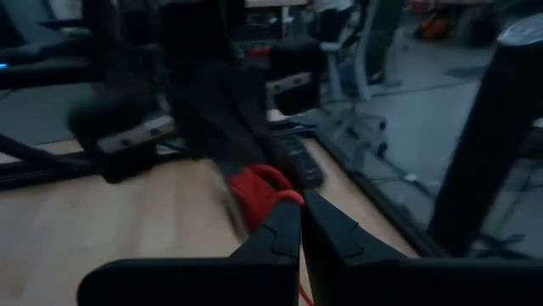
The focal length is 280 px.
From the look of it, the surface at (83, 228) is 0.41 m from the camera.
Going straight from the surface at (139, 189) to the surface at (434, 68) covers 4.47 m.
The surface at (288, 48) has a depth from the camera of 0.21 m.
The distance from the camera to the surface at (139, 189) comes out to 0.48 m.
